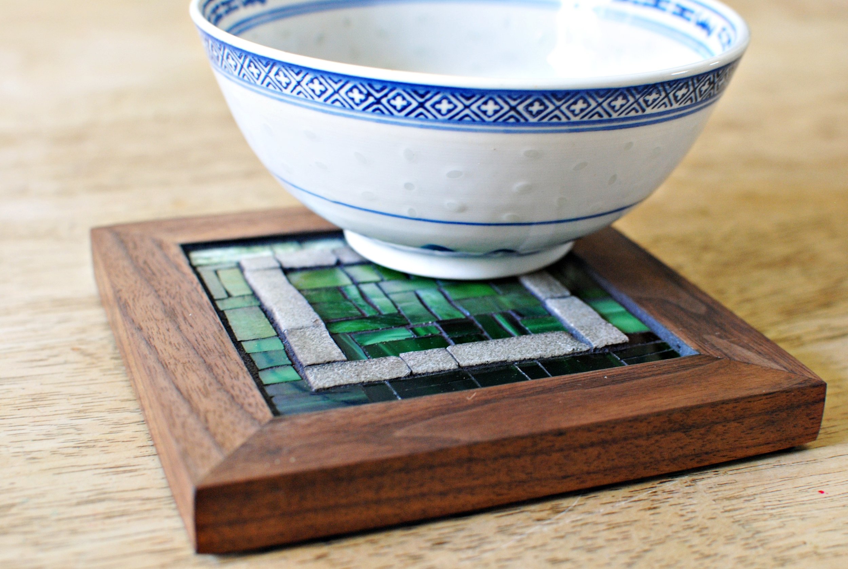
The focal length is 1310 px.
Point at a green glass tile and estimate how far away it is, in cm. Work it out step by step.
Location: (404, 346)
Edge pixels: (365, 351), (447, 341)
Size in the image = √((447 − 365)² + (351 − 341)²) = 83 px
Actual size ≈ 1.9 cm
Depth = focal length × actual size ÷ size in the image = 1310 × 1.9 ÷ 83 = 30.0 cm
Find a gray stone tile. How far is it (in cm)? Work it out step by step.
Location: (517, 349)
Edge pixels: (451, 354), (589, 345)
Size in the image = √((589 − 451)² + (354 − 345)²) = 138 px
Actual size ≈ 3.2 cm
Depth = focal length × actual size ÷ size in the image = 1310 × 3.2 ÷ 138 = 30.4 cm
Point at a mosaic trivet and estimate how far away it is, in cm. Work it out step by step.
Location: (423, 376)
Edge pixels: (123, 356), (820, 397)
Size in the image = √((820 − 123)² + (397 − 356)²) = 698 px
Actual size ≈ 15.7 cm
Depth = focal length × actual size ÷ size in the image = 1310 × 15.7 ÷ 698 = 29.5 cm
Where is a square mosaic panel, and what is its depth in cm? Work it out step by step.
Location: (409, 325)
Edge pixels: (219, 311), (691, 352)
Size in the image = √((691 − 219)² + (352 − 311)²) = 474 px
Actual size ≈ 11.4 cm
Depth = focal length × actual size ÷ size in the image = 1310 × 11.4 ÷ 474 = 31.5 cm
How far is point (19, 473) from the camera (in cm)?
28.1
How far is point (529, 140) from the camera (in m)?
0.29
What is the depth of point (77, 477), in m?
0.28
